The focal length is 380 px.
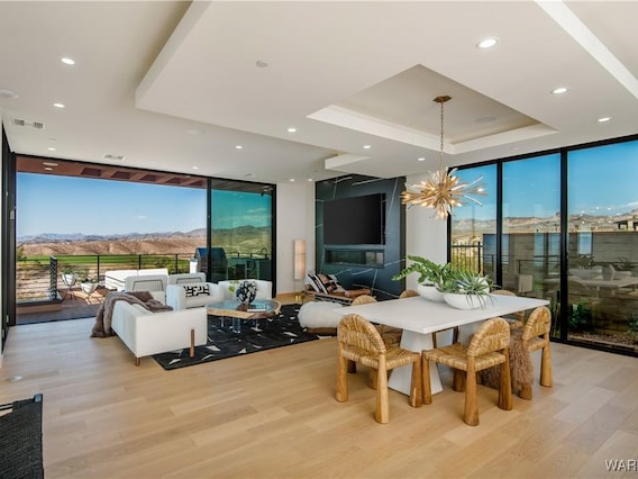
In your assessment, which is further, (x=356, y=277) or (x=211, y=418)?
(x=356, y=277)

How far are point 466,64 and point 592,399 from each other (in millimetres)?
3075

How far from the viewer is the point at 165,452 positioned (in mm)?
2532

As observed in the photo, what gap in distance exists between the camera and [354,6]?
2043 millimetres

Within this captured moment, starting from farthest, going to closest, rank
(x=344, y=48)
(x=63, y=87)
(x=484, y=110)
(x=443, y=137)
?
(x=443, y=137) → (x=484, y=110) → (x=63, y=87) → (x=344, y=48)

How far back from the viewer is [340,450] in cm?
259

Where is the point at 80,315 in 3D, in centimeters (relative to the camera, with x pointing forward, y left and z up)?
(687, 437, -139)

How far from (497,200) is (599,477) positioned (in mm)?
4464

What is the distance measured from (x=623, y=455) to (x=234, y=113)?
404cm

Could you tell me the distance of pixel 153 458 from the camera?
2.47 metres

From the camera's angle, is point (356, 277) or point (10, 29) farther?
point (356, 277)

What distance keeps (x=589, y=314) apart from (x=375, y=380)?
3.50m

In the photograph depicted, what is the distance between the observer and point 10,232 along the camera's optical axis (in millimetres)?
5848

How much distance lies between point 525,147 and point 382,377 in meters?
4.06

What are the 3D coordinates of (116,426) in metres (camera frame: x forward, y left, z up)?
(2.86, 1.54, -1.42)

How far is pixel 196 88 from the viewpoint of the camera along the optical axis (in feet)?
10.1

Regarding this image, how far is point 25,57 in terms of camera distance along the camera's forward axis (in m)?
2.94

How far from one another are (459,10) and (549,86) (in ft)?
5.12

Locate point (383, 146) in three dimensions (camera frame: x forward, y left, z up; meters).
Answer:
(5.21, -0.87, 1.26)

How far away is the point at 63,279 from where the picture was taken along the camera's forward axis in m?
8.56

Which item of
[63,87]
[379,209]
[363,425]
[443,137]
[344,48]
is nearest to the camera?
[344,48]

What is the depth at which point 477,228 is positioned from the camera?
6441mm

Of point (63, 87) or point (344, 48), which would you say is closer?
point (344, 48)
